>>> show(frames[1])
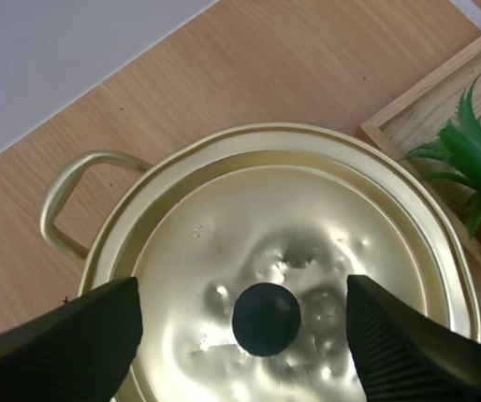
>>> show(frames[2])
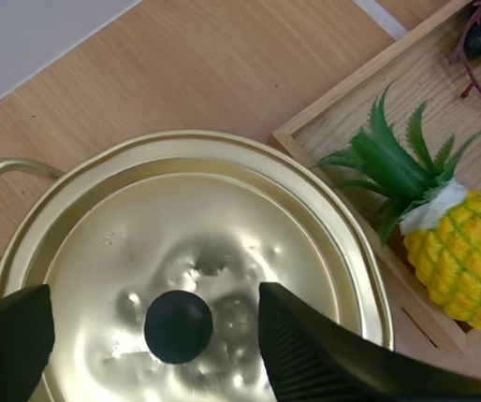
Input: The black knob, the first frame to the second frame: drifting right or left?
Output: left
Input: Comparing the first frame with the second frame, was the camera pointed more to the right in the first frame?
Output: no
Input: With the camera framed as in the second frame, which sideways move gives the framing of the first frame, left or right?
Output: left
